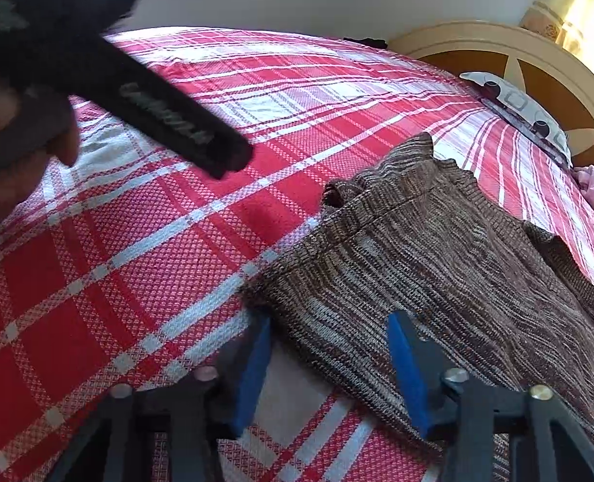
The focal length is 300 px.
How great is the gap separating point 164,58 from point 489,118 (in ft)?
3.154

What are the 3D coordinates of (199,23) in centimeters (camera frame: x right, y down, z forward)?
(-47.4, -97.0, 102.5)

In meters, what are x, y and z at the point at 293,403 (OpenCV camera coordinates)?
(-0.003, 0.064, 0.105)

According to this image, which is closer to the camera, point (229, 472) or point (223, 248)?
point (229, 472)

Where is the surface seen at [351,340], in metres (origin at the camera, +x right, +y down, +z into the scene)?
(0.023, 0.043, 0.123)

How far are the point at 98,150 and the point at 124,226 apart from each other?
0.254 feet

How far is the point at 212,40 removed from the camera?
0.400 meters

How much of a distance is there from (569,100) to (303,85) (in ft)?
5.057

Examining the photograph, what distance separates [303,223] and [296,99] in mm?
199

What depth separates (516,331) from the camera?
0.150 m

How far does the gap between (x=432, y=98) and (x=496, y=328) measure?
2.055 feet

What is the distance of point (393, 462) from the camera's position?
9.5cm

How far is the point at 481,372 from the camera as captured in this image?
125mm

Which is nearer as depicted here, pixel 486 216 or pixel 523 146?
pixel 486 216

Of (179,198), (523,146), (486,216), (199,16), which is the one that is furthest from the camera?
(199,16)

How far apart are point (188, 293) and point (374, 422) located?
9.8 centimetres

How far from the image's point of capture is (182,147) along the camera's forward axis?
93 mm

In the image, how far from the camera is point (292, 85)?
1.107ft

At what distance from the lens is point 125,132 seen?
0.603ft

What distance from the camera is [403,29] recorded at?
137.2 centimetres

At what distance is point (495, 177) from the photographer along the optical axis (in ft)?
1.153

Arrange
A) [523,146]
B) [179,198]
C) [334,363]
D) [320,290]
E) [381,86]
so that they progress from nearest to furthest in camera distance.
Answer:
[334,363], [320,290], [179,198], [381,86], [523,146]

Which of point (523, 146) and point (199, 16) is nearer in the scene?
point (523, 146)
